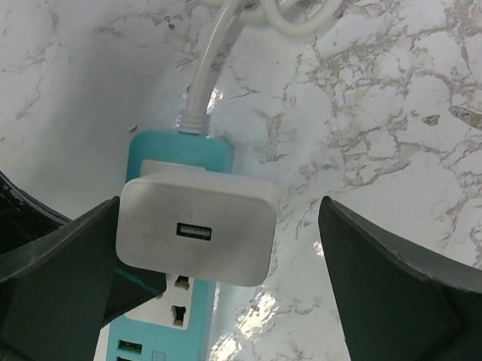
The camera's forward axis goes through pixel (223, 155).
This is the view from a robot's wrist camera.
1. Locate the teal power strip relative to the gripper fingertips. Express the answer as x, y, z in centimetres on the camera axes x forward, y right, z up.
[4.7, -3.6, -8.2]
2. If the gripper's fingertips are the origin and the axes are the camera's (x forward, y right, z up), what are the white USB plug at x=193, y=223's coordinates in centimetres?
[-1.8, -0.8, -0.2]
